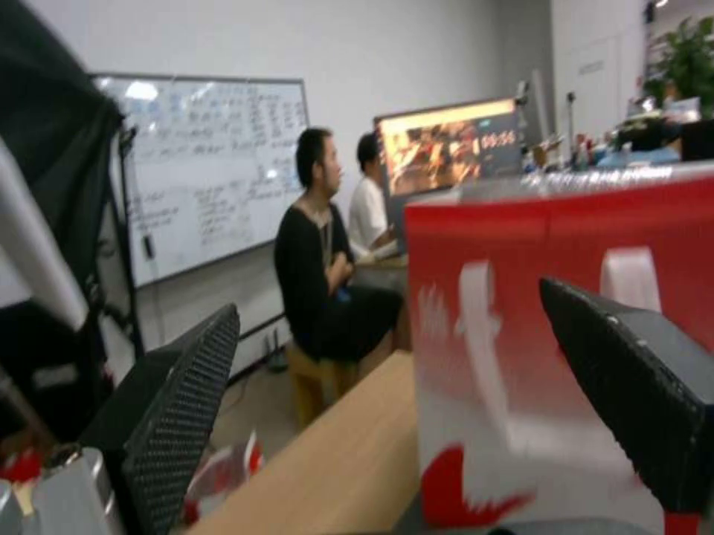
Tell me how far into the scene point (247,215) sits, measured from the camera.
About 2.58m.
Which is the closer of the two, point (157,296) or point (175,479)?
The nearer one is point (175,479).
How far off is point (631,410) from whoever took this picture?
0.08m from the camera.
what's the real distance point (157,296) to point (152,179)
Straight line: 0.58m.
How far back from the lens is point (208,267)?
Close to 2.41m.
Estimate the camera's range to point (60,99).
Approximately 0.88m.
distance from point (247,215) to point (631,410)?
They're about 2.66m apart.
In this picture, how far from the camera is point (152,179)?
Depth: 2.13m.
